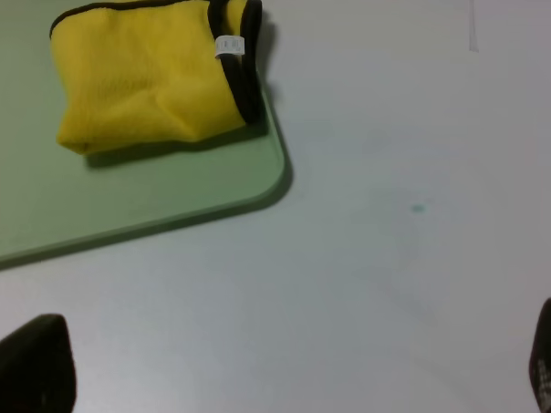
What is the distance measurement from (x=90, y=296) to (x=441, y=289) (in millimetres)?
242

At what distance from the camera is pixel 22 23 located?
552 mm

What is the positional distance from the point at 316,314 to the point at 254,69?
0.20m

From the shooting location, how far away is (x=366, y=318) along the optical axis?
36.7 cm

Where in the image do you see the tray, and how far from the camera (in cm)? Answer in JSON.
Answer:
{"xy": [120, 211], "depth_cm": 42.6}

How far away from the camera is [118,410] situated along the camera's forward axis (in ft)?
1.15

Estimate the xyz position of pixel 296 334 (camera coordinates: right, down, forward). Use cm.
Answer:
(1.3, 8.4, 36.6)

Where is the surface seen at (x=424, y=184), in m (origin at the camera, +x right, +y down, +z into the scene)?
(0.111, -0.016, 0.416)

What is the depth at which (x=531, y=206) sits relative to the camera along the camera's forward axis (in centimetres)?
39.8

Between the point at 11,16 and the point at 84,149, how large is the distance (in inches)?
8.67

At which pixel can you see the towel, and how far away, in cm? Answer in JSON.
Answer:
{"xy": [148, 77], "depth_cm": 42.6}

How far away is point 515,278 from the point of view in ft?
1.22

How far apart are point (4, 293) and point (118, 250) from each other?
0.277 ft

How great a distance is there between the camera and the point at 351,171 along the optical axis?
1.405 feet

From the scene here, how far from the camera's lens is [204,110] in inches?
16.66

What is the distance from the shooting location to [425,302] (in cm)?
36.9
